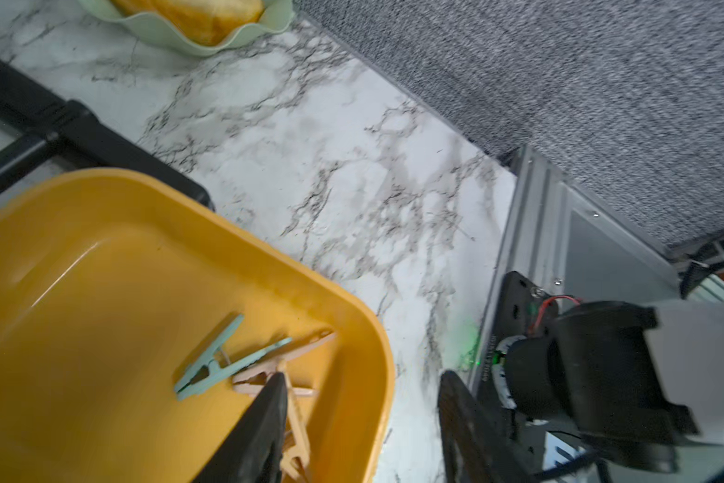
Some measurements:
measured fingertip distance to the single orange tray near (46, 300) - 0.222 m
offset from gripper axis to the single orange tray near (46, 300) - 0.198 m left, then 0.050 m down
